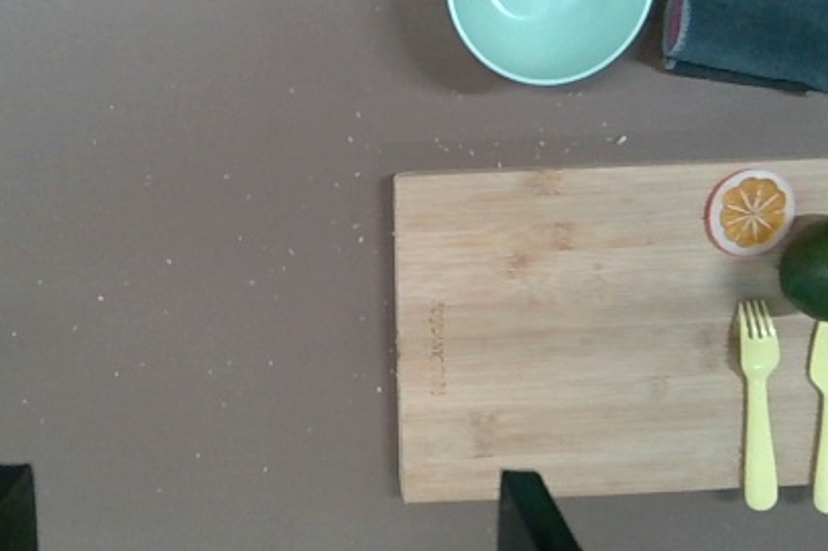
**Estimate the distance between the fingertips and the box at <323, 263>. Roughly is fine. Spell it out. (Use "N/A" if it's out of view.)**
N/A

